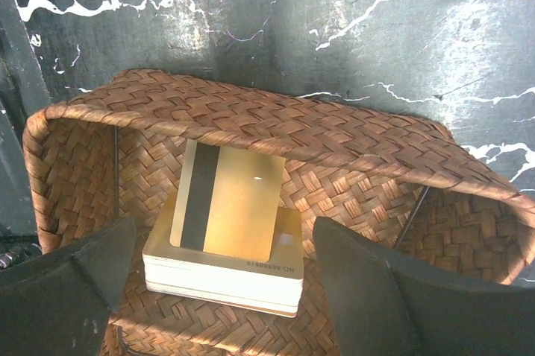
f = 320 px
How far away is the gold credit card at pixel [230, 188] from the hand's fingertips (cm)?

Looks like 3 cm.

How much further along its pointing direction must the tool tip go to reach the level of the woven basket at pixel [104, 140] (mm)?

Approx. 56 mm.

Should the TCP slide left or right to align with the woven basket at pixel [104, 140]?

The woven basket at pixel [104, 140]? left.

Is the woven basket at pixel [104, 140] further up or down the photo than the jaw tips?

In the photo, the woven basket at pixel [104, 140] appears further up.

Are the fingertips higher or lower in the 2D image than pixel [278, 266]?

The fingertips are higher in the 2D image.

